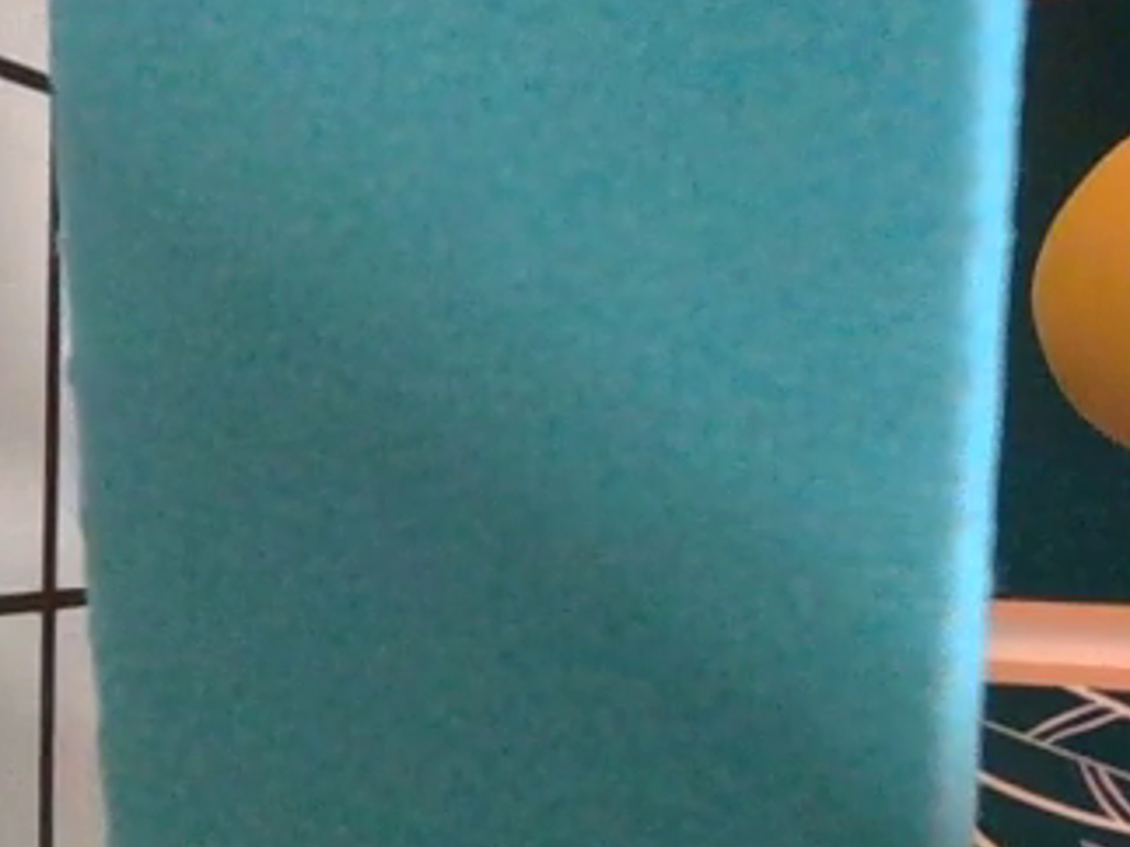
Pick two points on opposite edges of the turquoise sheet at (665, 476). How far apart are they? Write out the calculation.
Actual span ~ 3.5 cm
Opposite edges: (82, 476), (995, 476)
Span in pixels = 995 - 82 = 913 px
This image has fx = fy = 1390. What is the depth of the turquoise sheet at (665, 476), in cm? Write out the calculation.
Distance = focal length * actual span / span in pixels = 1390 * 3.5 / 913 = 5.3 cm
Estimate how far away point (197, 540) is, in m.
0.054
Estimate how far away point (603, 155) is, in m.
0.051
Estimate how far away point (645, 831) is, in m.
0.054
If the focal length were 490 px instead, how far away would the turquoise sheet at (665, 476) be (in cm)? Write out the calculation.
Distance = focal length * actual span / span in pixels = 490 * 3.5 / 913 = 1.9 cm
